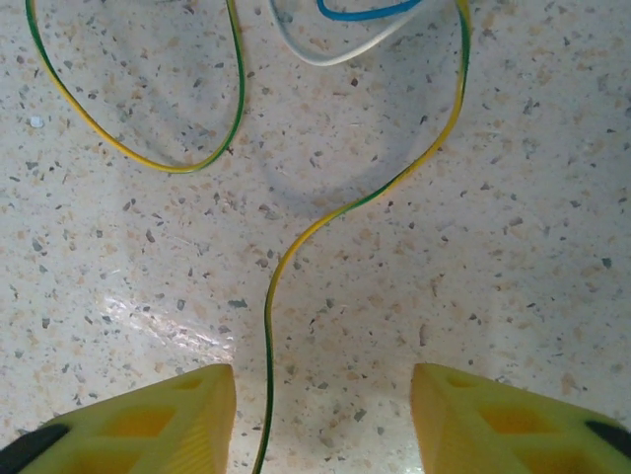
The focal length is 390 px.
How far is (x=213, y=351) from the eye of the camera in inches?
4.56

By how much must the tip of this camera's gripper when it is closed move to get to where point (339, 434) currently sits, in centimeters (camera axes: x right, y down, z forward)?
(0.5, 2.2, 1.9)

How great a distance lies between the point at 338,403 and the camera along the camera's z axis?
4.41 inches

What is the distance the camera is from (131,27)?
0.115 meters

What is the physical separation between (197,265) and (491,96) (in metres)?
0.096

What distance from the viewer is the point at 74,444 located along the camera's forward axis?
59 mm

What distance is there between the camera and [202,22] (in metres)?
0.112

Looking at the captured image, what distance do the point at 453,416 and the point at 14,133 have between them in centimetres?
14.6

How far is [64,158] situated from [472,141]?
122 millimetres

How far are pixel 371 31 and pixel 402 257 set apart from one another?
6.4 centimetres

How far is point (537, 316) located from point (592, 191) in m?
0.036

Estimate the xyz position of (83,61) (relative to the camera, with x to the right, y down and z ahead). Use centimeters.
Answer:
(-7.2, -5.5, 11.7)

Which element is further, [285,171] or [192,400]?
[285,171]

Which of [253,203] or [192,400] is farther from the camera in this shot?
[253,203]

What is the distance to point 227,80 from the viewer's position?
11.2cm

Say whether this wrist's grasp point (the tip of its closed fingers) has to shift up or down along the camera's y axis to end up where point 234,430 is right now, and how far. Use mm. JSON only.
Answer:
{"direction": "down", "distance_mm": 22}

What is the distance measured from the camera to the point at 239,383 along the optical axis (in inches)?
4.54

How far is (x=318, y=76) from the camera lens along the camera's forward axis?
10.9cm

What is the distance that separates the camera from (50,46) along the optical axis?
0.388ft

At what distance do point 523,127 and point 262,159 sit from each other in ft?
0.236

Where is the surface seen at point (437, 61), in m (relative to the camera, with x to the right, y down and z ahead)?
(0.033, -0.049, 0.105)

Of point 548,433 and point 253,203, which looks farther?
point 253,203

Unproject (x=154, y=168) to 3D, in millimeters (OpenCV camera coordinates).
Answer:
(-49, -22, 116)

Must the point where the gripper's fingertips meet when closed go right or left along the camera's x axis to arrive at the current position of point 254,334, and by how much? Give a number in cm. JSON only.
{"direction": "left", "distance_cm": 2.0}

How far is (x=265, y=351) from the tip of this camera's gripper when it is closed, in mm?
27
